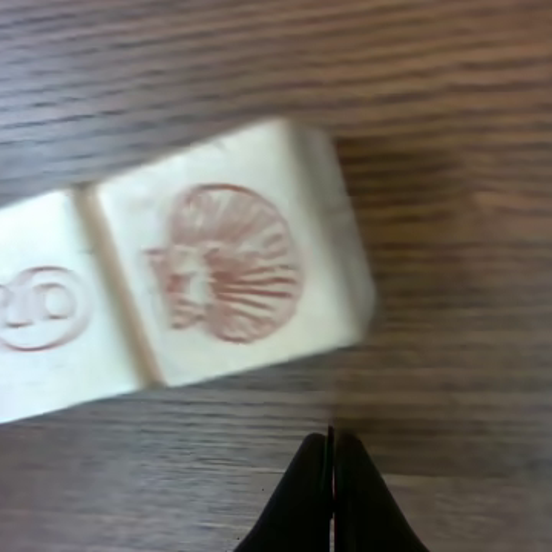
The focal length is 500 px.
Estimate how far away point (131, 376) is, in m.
0.069
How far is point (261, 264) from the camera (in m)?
0.063
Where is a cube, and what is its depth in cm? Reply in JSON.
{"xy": [226, 227], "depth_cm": 6.3}
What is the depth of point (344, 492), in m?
0.070
